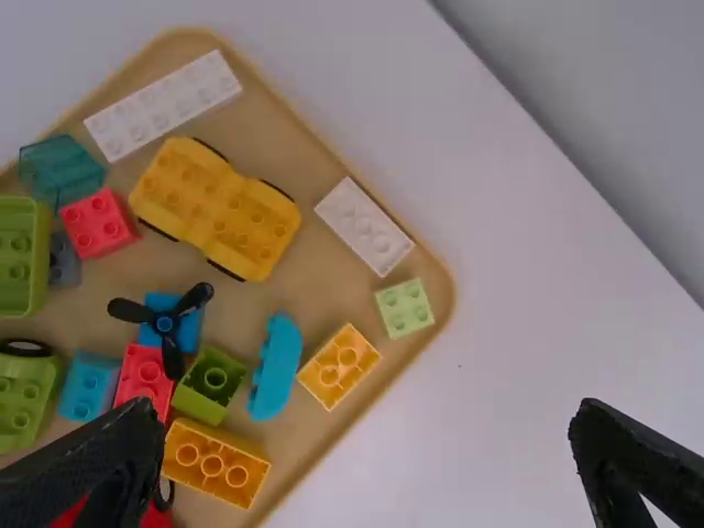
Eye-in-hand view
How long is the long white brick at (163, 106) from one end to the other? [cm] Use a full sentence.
The longest visible dimension of the long white brick at (163, 106) is 9.7 cm.
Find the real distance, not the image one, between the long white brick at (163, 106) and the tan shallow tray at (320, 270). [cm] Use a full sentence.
Measured in 3D, the distance from the long white brick at (163, 106) to the tan shallow tray at (320, 270) is 14.7 cm.
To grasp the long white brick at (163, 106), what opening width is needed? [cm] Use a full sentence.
A gripper closing on the long white brick at (163, 106) needs an opening of about 3.2 cm.
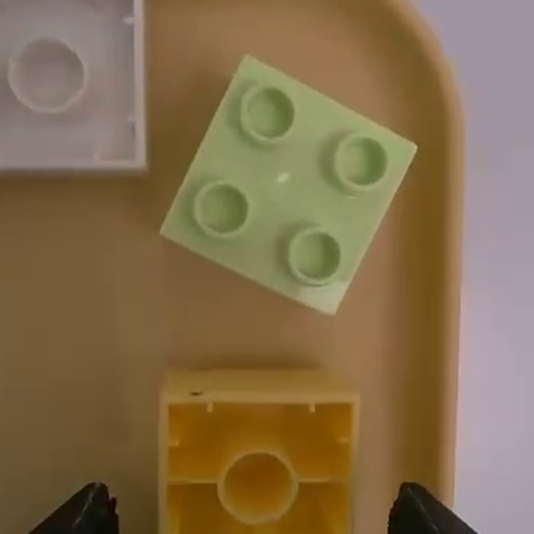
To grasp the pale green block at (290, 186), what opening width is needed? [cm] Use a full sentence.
A gripper closing on the pale green block at (290, 186) needs an opening of about 3.2 cm.
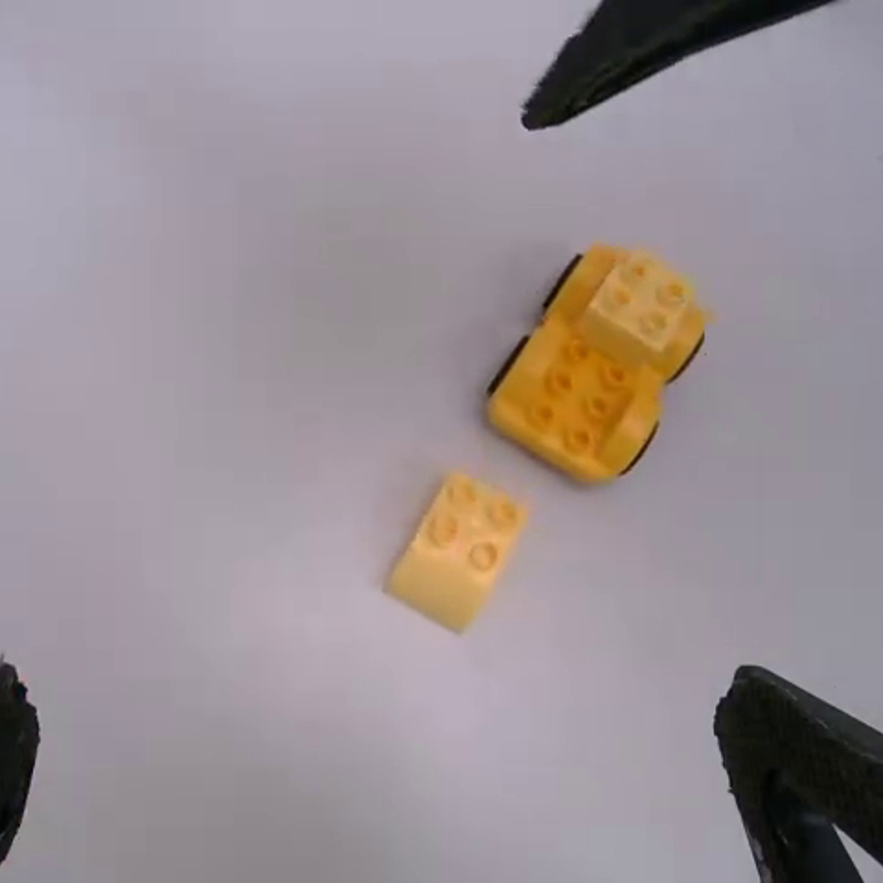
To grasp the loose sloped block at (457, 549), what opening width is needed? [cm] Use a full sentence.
A gripper closing on the loose sloped block at (457, 549) needs an opening of about 3.3 cm.
